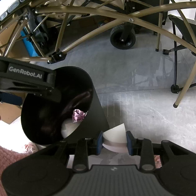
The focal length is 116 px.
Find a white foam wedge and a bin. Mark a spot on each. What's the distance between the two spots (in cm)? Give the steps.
White foam wedge: pixel (116, 134), depth ≈ 12.9 cm
Bin: pixel (97, 118), depth ≈ 26.8 cm
Gap across the image ≈ 4.2 cm
Depth gap = 26.8 − 12.9 = 13.9 cm
Straight-line distance = √(gap across the image² + depth gap²) = √(4.2² + 13.9²) = 14.5 cm
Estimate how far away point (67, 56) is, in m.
0.766
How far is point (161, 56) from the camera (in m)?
0.655
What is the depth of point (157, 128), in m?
0.455
